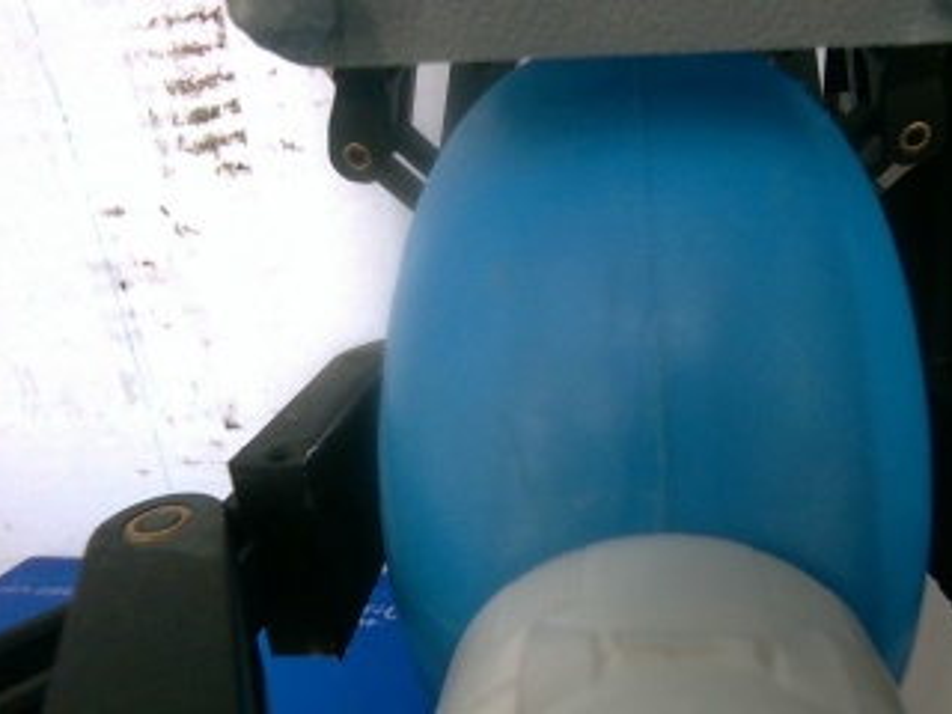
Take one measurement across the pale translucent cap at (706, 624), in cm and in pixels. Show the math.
Actual size ≈ 3.4 cm
Endpoints: (471, 624), (858, 624)
Apparent size = 858 - 471 = 387 px
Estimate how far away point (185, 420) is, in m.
0.303
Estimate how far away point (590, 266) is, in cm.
6.3
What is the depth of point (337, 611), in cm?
7.9
